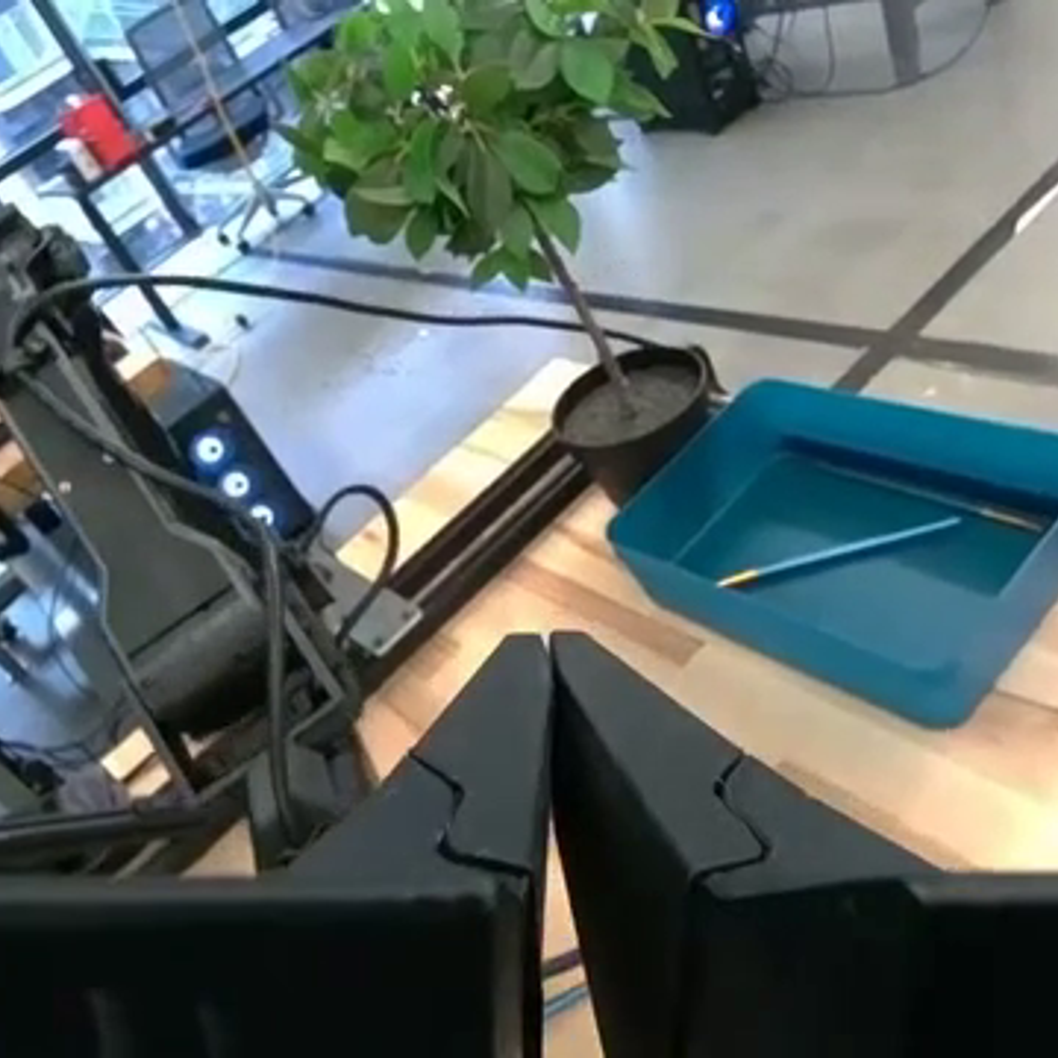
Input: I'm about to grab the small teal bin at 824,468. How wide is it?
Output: 25.6 centimeters
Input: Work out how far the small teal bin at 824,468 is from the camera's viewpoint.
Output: 70.5 centimeters
